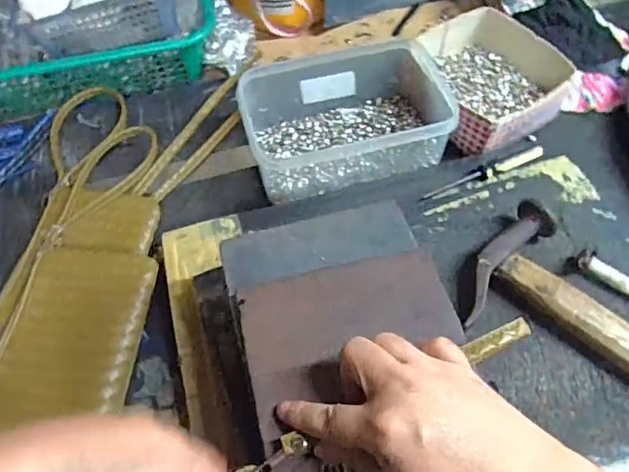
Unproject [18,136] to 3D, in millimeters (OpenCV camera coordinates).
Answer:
(-318, -107, 547)

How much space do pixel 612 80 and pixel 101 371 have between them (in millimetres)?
613

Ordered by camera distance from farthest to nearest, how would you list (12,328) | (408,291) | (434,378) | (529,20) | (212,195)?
(529,20) > (212,195) > (12,328) > (408,291) > (434,378)

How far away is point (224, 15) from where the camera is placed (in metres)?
0.59

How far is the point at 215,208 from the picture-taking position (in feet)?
1.67

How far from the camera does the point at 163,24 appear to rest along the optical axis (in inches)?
21.28

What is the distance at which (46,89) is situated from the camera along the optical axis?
1.864 ft

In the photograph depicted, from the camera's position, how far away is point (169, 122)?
0.57 meters

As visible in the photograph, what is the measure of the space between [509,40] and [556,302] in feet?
1.06

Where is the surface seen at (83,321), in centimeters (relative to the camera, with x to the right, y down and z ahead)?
(-19.7, 7.2, 43.4)

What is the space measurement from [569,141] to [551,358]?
26.7 centimetres

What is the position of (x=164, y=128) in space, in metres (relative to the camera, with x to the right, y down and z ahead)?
(-0.167, -0.119, 0.567)

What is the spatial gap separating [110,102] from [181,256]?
9.73 inches

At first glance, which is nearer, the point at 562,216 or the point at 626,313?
the point at 626,313

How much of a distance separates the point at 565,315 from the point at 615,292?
64 mm

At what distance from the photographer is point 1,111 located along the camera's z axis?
1.898 feet

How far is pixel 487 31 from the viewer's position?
23.01 inches

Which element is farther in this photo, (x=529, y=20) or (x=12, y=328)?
(x=529, y=20)

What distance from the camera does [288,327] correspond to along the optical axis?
1.059 ft

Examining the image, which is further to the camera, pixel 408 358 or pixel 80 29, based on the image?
pixel 80 29

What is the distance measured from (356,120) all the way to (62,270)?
32.8 cm

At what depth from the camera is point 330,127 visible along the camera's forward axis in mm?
555

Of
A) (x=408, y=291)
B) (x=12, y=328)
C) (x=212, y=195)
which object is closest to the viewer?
(x=408, y=291)
